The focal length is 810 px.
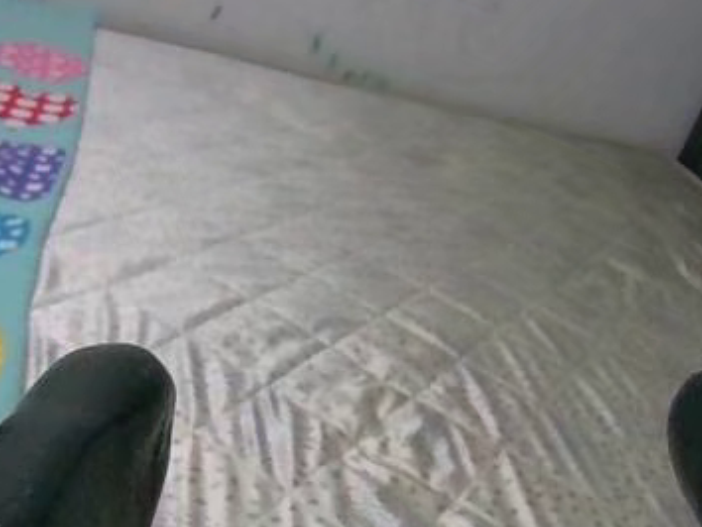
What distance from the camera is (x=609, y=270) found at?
1.190 meters

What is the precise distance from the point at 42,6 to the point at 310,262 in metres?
0.792

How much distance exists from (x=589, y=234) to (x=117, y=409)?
4.212 feet

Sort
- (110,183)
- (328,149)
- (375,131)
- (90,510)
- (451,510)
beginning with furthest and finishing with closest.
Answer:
(375,131) → (328,149) → (110,183) → (451,510) → (90,510)

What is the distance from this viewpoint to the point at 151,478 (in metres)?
0.093

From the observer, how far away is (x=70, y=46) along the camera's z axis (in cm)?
129.4

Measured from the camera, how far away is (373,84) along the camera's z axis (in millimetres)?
1630

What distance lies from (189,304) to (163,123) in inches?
17.81

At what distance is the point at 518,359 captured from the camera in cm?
87.9

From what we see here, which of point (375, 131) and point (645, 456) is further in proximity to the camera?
point (375, 131)

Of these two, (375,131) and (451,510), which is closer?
(451,510)

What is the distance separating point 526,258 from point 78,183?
0.597 metres

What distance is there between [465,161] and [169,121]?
0.520 metres

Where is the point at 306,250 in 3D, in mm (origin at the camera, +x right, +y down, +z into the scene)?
(-52, -14, 962)

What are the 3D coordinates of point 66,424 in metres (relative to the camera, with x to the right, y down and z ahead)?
(-0.027, 0.016, 0.077)

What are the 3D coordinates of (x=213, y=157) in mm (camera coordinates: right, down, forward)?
(-187, -142, 1119)

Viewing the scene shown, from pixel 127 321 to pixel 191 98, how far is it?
0.626m

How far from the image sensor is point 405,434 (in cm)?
71.1

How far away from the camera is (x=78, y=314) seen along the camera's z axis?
28.90 inches

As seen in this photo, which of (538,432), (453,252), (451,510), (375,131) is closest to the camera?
(451,510)

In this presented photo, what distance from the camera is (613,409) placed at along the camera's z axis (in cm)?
84.9

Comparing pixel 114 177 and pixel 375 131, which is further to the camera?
pixel 375 131

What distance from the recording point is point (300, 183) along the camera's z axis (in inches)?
44.32
